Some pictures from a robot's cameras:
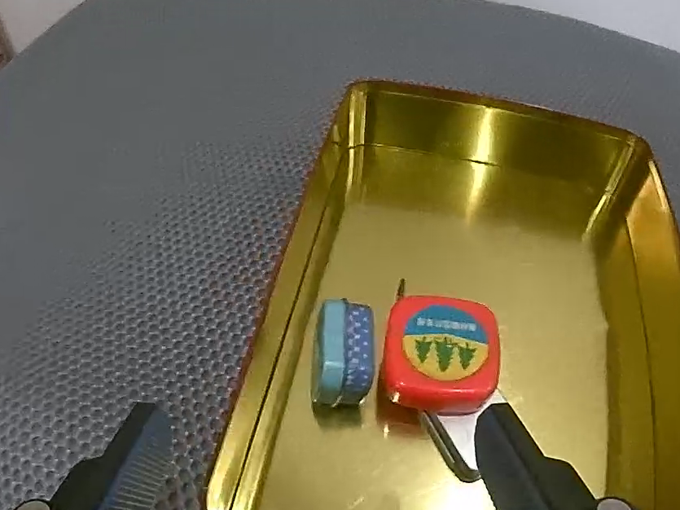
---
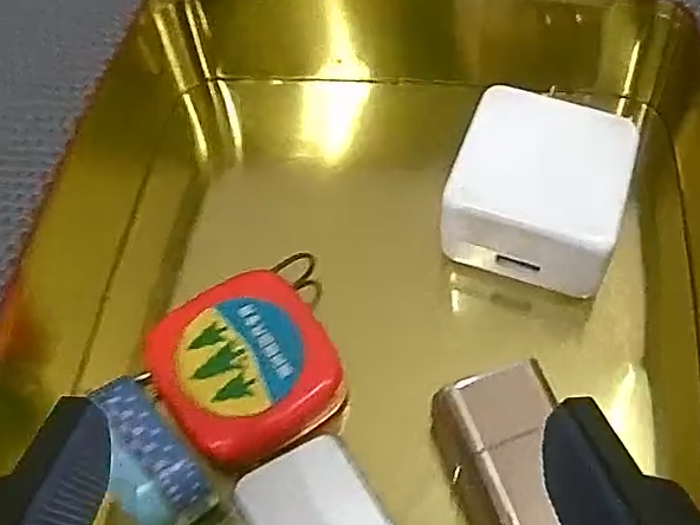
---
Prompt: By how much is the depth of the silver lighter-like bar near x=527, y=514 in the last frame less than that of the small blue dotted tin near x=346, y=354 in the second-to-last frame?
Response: 36 millimetres

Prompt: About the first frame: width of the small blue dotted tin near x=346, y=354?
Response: 22 millimetres

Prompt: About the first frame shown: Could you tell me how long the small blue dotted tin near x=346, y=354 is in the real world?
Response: 41 millimetres

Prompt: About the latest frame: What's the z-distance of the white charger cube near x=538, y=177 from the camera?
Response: 190 millimetres

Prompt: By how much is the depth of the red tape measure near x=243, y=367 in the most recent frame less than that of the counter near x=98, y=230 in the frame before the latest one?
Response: 82 millimetres

